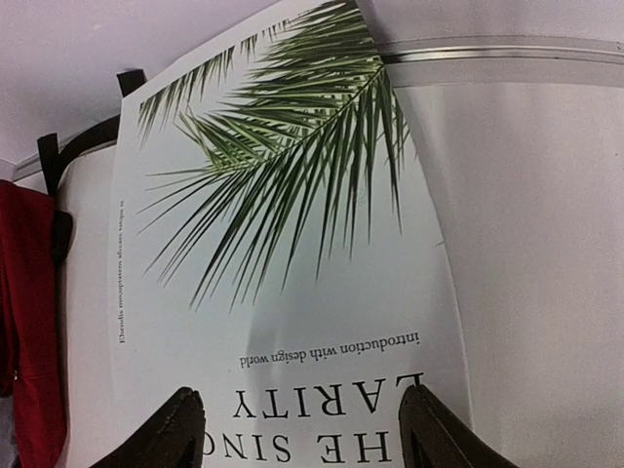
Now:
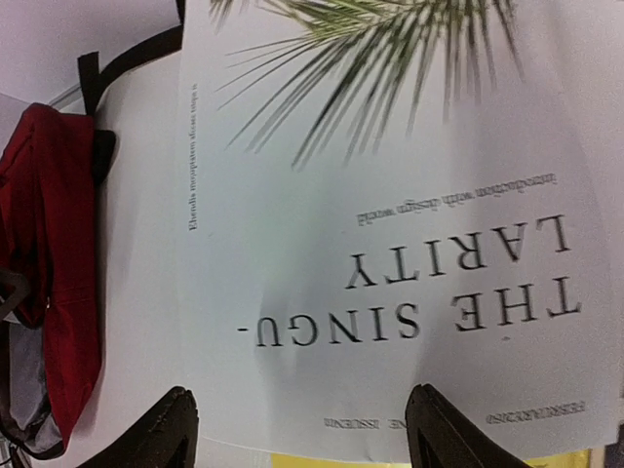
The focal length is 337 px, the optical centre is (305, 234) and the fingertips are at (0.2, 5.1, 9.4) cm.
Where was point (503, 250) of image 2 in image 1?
[362, 401]
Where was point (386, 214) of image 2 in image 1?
[263, 361]
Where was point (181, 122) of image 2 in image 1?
[112, 238]
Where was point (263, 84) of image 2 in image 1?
[173, 214]
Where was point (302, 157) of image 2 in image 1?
[198, 298]
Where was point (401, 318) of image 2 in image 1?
[276, 446]
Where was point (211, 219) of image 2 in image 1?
[134, 337]
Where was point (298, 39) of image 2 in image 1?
[202, 170]
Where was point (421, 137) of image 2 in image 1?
[294, 293]
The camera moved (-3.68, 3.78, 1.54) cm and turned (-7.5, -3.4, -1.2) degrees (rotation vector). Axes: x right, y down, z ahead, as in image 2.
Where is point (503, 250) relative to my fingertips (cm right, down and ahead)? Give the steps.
Same point in image 1: (362, 401)
Lens distortion: too large to triangulate
Depth by eye ≈ 9.1 cm
Right of the camera ≈ 6.1 cm
Down from the camera ≈ 0.5 cm
Offset = (right, down, depth) - fingertips = (6.1, 0.5, 9.1) - (0.2, 5.1, 9.4) = (5.9, -4.6, -0.3) cm
Between the fingers? no
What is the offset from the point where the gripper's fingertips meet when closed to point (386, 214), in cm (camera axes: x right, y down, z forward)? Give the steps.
Same point in image 1: (263, 361)
Lens distortion: small
Corrected for the turn = (263, 361) rotated by (7.5, 3.4, 1.2) degrees = (282, 312)
Parallax in x = 282 - 386 = -104 px
Pixels from centre = 282 - 305 = -23 px
Depth = (focal length · move right - pixels from centre · move ahead) / parallax = (337 · (-3.68) - (-23) · 1.54) / (-104) = (-1240.16 - (-35.42)) / (-104) = -1204.74 / (-104) = 11.6 cm
Right of the camera = (x - centre x) · depth / focal length = (386 - 305) · 11.6 / 337 = 2.8 cm
Down from the camera = (y - centre y) · depth / focal length = (214 - 234) · 11.6 / 337 = -0.7 cm
Offset = (right, down, depth) - fingertips = (2.8, -0.7, 11.6) - (0.2, 5.1, 9.4) = (2.6, -5.8, 2.2) cm
Between the fingers? no
